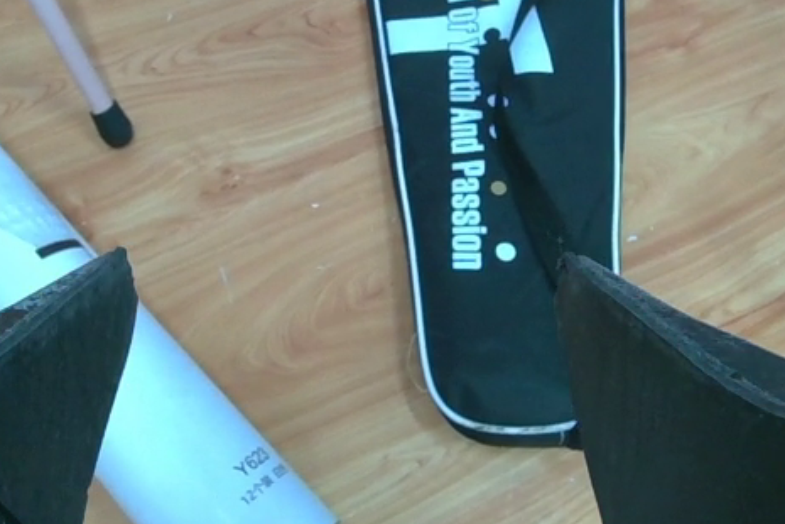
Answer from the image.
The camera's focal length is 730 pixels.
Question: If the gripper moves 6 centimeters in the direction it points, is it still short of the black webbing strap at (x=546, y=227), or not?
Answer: Yes.

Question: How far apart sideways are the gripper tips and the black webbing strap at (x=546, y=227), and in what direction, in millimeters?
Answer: For the black webbing strap at (x=546, y=227): 106 millimeters right.

